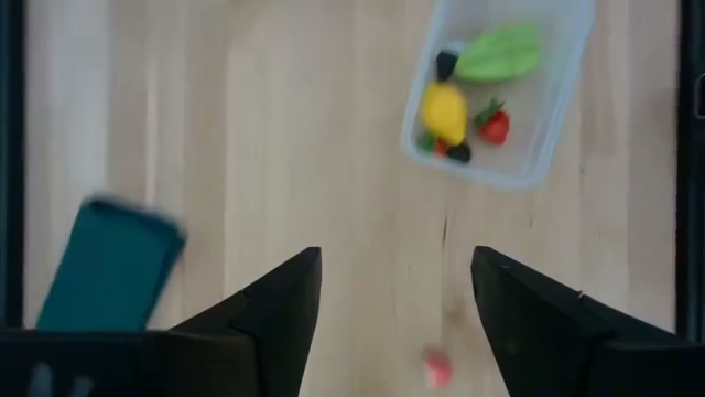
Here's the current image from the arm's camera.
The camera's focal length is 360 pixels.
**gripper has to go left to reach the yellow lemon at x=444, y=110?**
no

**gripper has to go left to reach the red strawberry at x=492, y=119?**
no

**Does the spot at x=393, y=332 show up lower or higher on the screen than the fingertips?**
lower

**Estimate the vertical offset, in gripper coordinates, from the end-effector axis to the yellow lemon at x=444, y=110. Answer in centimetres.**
2.2 centimetres up

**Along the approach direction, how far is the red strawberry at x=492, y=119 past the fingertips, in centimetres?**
27.0 centimetres

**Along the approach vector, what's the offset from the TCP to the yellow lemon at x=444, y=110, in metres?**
0.249 metres

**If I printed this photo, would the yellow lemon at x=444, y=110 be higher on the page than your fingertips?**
yes

